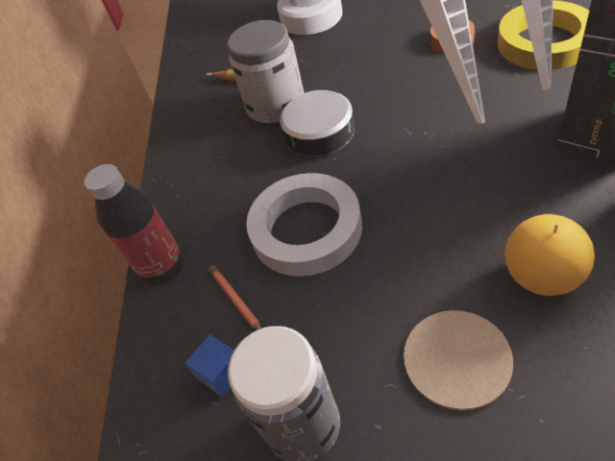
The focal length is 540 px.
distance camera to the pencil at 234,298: 521 mm
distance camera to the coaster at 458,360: 448 mm
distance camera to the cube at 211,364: 454 mm
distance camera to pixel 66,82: 887 mm
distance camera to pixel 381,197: 577 mm
